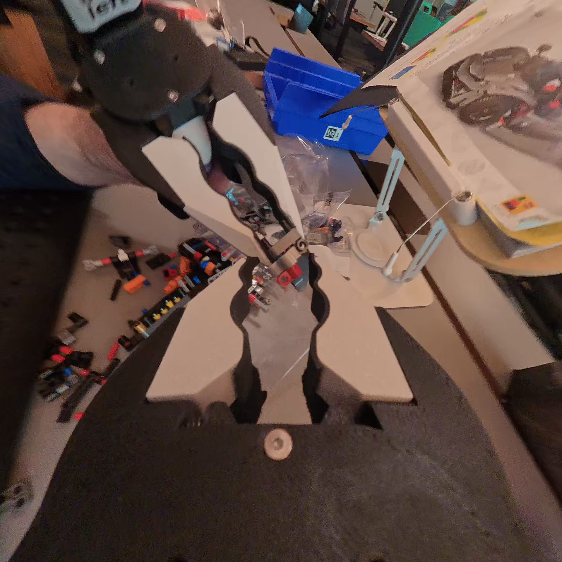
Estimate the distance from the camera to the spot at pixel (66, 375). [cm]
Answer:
roughly 19.9cm
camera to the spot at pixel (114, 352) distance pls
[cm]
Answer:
roughly 22.0cm
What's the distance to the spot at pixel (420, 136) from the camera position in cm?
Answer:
roughly 25.7cm
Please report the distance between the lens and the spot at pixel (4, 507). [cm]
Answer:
roughly 15.5cm
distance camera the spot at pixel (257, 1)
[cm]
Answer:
roughly 122.2cm
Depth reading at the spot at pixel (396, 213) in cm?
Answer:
roughly 50.7cm
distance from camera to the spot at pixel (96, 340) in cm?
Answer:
roughly 22.4cm
